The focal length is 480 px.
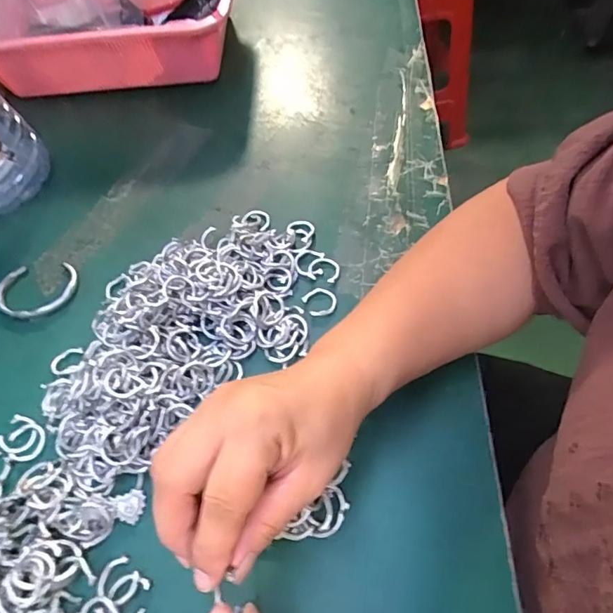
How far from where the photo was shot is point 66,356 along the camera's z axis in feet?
1.227

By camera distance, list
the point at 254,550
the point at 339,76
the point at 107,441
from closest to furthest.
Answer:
the point at 254,550 → the point at 107,441 → the point at 339,76

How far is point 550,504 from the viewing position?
25.3cm

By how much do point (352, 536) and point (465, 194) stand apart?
4.353 ft

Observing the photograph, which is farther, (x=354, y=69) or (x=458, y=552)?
(x=354, y=69)

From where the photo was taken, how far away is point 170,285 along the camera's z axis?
0.373 m

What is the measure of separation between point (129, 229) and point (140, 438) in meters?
0.207

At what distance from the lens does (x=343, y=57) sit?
21.17 inches

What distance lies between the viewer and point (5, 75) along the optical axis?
519 mm

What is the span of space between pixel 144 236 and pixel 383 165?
23.1cm

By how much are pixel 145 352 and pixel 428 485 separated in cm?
21.4

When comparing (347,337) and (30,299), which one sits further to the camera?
(30,299)

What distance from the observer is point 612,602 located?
20.5 cm

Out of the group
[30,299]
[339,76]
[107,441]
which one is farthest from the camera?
[339,76]

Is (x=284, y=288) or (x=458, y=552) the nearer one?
(x=458, y=552)

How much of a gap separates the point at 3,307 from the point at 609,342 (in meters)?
0.441

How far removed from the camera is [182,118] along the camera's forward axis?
51.6 cm

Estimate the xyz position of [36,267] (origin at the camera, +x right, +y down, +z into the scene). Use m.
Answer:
(-0.237, -0.035, 0.425)

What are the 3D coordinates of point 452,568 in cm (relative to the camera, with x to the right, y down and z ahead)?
(8.6, 15.4, 28.0)

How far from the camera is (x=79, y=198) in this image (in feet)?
1.538

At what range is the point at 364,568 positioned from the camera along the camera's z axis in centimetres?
28.2

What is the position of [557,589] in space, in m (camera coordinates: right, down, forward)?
(0.130, 0.146, 0.245)

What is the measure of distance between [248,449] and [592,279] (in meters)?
0.221
